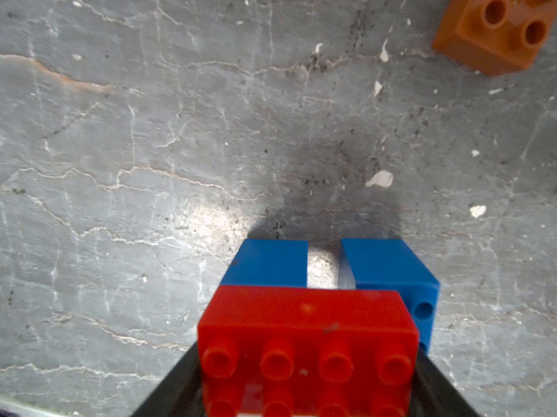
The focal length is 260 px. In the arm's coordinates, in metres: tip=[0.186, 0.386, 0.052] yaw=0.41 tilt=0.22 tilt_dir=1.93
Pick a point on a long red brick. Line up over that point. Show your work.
Long red brick: pixel (307, 328)
Going straight down, the gripper lands at: (309, 346)
Gap right in the image ≈ -0.001 m
Gap up in the image ≈ 0.025 m
Image right, in the arm's axes = (cos(yaw), sin(yaw)) = (cos(0.41), sin(0.41)) = (0.917, 0.399)
Image up, in the arm's axes = (-sin(yaw), cos(yaw)) = (-0.399, 0.917)
Move = gap right × image right + gap up × image up = -0.001 × (0.917, 0.399) + 0.025 × (-0.399, 0.917) = (-0.011, 0.023) m
New position = tip + move = (0.186, 0.386) + (-0.011, 0.023) = (0.175, 0.409) m
Distance to move = √((-0.011)² + 0.023²) = 0.025 m
Lined up before moving (within 0.02 m)? 0.025 ≥ 0.02, so no
